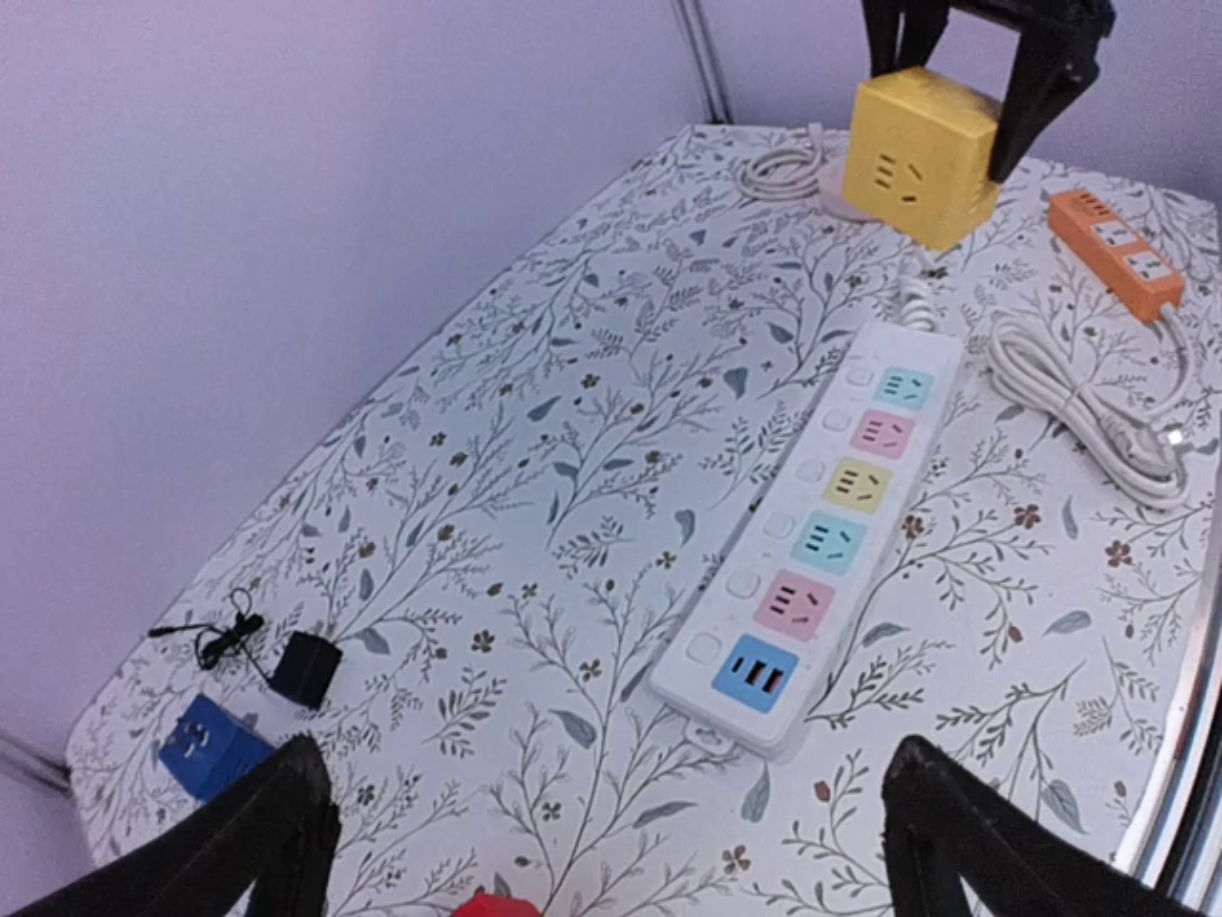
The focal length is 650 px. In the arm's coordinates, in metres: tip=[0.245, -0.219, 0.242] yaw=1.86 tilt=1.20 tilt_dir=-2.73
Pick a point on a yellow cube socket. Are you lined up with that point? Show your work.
Yellow cube socket: at (923, 134)
Going straight down, the gripper lands at: (759, 884)
Error right in the image ≈ 0.129 m
Error up in the image ≈ 0.216 m
Image right, in the arm's axes = (cos(yaw), sin(yaw)) = (cos(1.86), sin(1.86)) = (-0.285, 0.958)
Image up, in the arm's axes = (-sin(yaw), cos(yaw)) = (-0.958, -0.285)
Move = error right · image right + error up · image up = 0.129 · (-0.285, 0.958) + 0.216 · (-0.958, -0.285) = (-0.244, 0.062) m
Goal = tip + move = (0.245, -0.219) + (-0.244, 0.062) = (0.001, -0.157) m
Distance to move = √((-0.244)² + 0.062²) = 0.252 m
Lined up (within 0.02 m)? 0.252 ≥ 0.02, so no
